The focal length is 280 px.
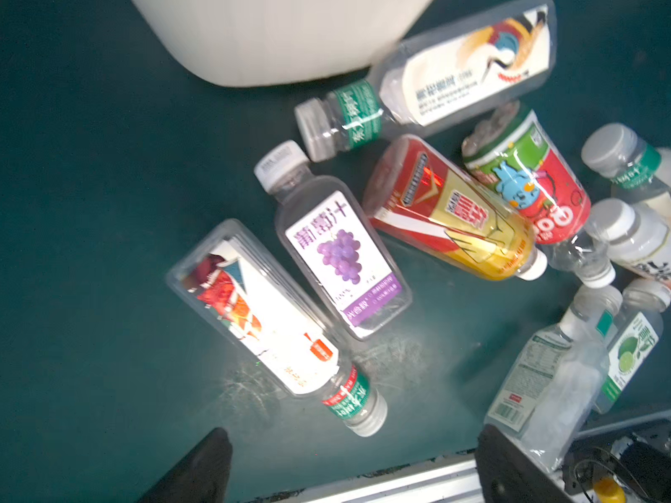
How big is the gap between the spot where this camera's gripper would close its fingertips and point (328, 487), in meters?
0.265

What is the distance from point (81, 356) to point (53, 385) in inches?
1.13

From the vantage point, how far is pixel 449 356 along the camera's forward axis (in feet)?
0.983

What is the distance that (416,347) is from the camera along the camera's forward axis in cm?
29.1

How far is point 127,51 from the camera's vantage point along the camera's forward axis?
223mm

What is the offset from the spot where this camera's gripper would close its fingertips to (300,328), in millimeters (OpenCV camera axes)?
(-31, -3, 108)

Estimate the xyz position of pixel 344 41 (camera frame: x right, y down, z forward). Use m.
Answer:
(0.007, -0.125, 0.185)

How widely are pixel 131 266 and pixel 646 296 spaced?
551 millimetres

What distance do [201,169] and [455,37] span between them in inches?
8.41

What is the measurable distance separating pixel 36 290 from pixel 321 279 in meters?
0.212

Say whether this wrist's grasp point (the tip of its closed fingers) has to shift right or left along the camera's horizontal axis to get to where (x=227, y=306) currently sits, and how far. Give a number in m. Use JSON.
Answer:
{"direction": "left", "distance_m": 0.076}

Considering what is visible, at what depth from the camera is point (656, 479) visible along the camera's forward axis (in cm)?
29.6

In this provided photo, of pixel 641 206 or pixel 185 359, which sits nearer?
pixel 185 359

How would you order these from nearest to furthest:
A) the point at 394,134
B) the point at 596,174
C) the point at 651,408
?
the point at 394,134
the point at 596,174
the point at 651,408

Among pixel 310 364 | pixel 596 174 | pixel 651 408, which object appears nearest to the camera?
pixel 310 364

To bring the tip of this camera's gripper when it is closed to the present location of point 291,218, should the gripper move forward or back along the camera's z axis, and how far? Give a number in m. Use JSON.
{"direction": "forward", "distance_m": 0.123}

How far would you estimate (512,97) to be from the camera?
0.228 m

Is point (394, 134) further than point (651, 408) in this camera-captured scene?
No

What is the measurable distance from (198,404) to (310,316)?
0.141 meters

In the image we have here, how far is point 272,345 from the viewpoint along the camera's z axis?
19.7cm

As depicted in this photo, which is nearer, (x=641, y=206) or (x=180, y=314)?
(x=180, y=314)

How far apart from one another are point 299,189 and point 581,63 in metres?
0.339

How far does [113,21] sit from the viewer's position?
0.720ft

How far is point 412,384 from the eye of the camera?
293mm

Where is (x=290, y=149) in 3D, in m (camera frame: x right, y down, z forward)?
(-0.032, -0.070, 0.214)

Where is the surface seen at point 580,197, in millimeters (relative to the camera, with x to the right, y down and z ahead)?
(225, -46, 246)

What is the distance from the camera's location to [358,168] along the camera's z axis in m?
0.262
